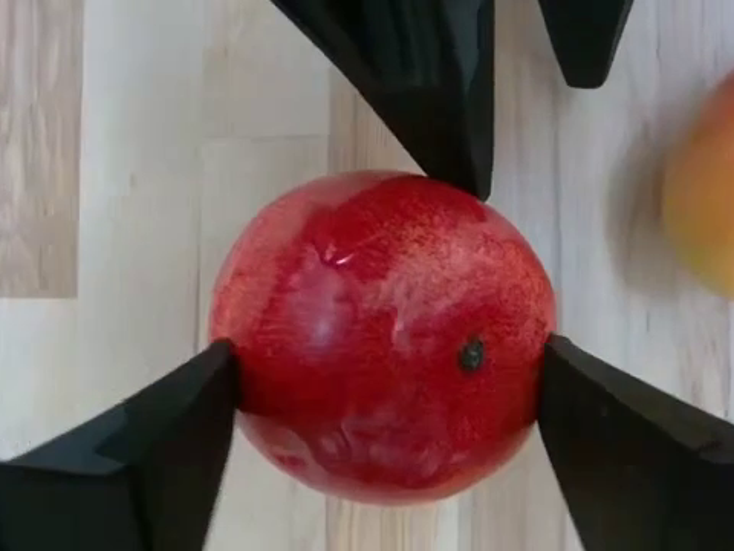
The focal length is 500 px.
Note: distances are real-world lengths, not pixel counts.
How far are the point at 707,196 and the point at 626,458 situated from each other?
9.4 centimetres

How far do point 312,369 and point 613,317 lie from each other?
0.117m

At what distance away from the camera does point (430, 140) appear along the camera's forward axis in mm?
107

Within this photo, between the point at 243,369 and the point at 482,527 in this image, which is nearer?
the point at 243,369

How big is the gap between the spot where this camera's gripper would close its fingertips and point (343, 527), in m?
0.084

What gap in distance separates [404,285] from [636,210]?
11.3cm

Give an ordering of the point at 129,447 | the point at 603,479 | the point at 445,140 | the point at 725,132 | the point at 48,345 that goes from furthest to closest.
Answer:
the point at 48,345
the point at 725,132
the point at 445,140
the point at 603,479
the point at 129,447

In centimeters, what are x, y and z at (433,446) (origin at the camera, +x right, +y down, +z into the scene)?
(1.2, 3.1, 9.3)

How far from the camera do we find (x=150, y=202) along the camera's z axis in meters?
0.163

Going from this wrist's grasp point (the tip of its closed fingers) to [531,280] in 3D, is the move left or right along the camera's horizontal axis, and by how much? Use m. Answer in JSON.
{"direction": "right", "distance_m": 0.030}

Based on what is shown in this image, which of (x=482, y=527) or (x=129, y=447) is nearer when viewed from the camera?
(x=129, y=447)

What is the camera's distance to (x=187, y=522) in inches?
3.06

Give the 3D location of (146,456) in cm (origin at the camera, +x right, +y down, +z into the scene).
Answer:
(-2.9, 2.4, 6.3)

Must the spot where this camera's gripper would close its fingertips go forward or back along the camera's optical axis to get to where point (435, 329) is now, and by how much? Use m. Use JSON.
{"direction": "back", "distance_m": 0.019}

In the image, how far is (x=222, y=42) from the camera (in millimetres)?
164

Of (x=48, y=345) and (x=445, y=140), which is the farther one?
(x=48, y=345)

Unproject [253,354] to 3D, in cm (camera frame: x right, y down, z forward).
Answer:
(-2.2, 1.5, 9.5)

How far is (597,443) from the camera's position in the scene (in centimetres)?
8.2

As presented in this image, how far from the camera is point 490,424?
0.316 ft

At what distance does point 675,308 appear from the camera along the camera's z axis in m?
0.166

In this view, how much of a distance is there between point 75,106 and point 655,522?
19.0cm

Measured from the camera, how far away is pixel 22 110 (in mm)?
163

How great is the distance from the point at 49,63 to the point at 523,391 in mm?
181

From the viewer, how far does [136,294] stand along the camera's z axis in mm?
163

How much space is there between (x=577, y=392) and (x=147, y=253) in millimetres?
137

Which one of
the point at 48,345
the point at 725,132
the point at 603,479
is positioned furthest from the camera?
the point at 48,345

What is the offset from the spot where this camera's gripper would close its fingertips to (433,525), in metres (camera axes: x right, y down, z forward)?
(0.019, 0.063, 0.054)
